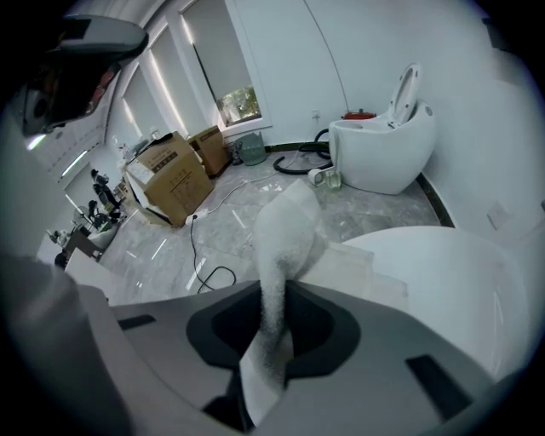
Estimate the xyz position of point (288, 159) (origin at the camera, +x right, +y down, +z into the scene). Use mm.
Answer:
(139, -647, 1325)

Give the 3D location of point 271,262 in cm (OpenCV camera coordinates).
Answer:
(-0.3, 3.5, 10.0)

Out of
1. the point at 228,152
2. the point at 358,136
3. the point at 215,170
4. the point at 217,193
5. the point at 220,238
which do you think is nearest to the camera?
the point at 358,136

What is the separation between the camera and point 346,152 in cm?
65.0

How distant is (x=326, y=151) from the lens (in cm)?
119.9

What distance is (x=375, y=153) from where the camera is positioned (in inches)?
21.42

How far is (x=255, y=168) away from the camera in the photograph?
136.3 centimetres

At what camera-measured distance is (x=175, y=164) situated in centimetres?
81.9

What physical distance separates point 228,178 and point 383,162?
138.7 cm

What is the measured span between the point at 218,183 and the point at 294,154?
92.4 centimetres

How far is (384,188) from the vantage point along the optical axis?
678mm

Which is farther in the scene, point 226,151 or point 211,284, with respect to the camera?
point 226,151

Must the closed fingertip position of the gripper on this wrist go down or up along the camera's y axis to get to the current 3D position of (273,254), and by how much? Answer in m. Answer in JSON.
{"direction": "up", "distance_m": 0.024}

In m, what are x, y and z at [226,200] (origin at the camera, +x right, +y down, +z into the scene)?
(-0.421, -0.159, 1.067)

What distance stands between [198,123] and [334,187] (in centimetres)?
206.1

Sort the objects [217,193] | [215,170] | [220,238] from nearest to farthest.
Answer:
[220,238], [217,193], [215,170]

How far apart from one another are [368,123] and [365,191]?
19.91 inches

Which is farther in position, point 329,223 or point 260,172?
point 260,172

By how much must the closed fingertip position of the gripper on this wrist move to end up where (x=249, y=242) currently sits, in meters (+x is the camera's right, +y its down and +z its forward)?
(-0.140, 0.082, 0.617)

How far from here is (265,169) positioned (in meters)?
1.296

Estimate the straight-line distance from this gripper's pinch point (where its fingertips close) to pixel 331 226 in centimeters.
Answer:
64.5

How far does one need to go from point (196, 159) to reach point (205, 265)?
92.8 centimetres

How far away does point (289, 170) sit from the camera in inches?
43.38

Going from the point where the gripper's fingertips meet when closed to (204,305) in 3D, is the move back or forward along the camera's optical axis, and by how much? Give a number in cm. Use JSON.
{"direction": "back", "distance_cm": 4.9}

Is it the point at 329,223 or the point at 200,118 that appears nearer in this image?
the point at 329,223

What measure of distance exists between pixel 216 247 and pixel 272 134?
4.644 ft

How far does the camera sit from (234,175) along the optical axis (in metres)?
1.363
